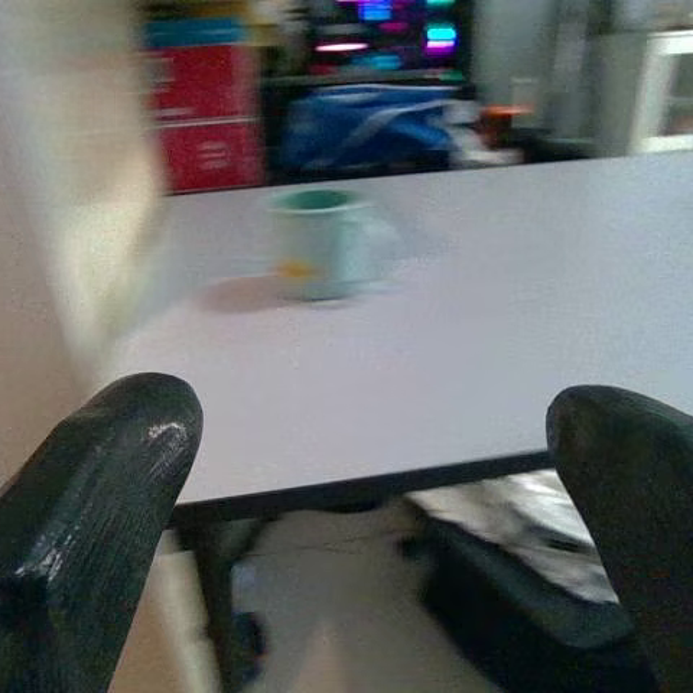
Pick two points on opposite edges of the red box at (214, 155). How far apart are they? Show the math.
True size ≈ 14.8 cm
Edges: (165, 159), (260, 152)
Size in pixels = √((260 − 165)² + (159 − 152)²) = 95 px
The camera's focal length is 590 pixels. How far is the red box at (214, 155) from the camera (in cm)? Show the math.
Depth = focal length × true size ÷ size in pixels = 590 × 14.8 ÷ 95 = 91.9 cm
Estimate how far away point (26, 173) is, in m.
0.35
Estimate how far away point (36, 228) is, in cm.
35.5
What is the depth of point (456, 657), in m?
0.96
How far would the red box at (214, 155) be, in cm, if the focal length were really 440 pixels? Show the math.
Depth = focal length × true size ÷ size in pixels = 440 × 14.8 ÷ 95 = 68.5 cm
